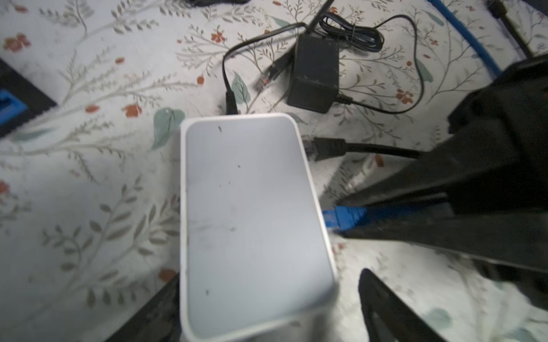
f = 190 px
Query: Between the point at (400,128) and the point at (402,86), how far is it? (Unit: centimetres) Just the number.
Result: 5.1
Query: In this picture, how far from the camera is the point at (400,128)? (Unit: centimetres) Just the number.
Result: 16.7
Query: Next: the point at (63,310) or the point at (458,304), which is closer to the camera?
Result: point at (63,310)
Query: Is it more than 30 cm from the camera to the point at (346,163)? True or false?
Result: False
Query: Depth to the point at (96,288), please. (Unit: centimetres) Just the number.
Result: 9.4
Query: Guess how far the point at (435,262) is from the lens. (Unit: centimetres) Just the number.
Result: 12.6
